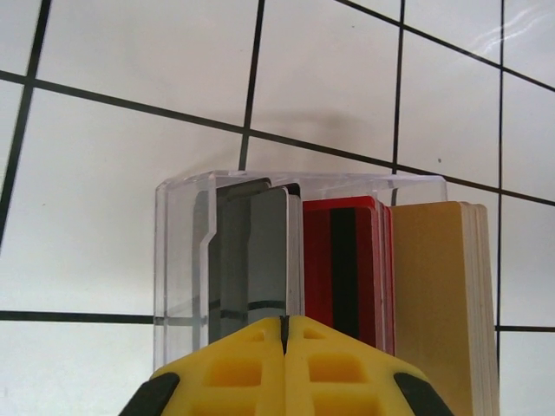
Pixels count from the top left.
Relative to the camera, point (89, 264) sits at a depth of 151 mm.
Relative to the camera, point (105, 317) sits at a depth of 152 mm.
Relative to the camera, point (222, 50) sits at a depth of 183 mm.
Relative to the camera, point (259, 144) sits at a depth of 186 mm.
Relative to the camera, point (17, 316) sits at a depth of 140 mm.
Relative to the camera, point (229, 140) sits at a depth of 180 mm.
